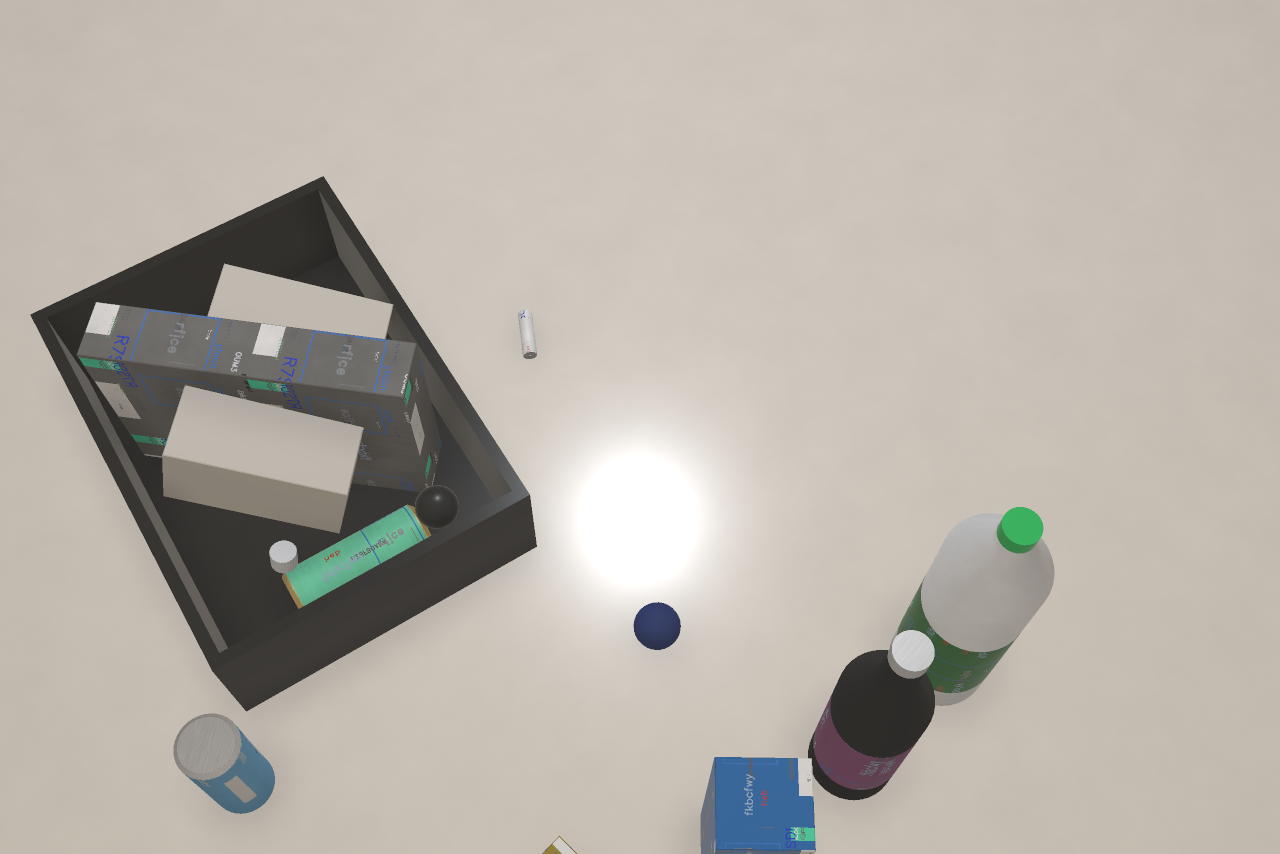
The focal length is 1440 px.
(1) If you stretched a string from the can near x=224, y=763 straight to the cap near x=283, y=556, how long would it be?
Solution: 0.21 meters.
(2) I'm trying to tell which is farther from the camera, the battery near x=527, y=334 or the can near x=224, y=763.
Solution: The battery.
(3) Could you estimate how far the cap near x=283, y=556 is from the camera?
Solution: 1.28 meters.
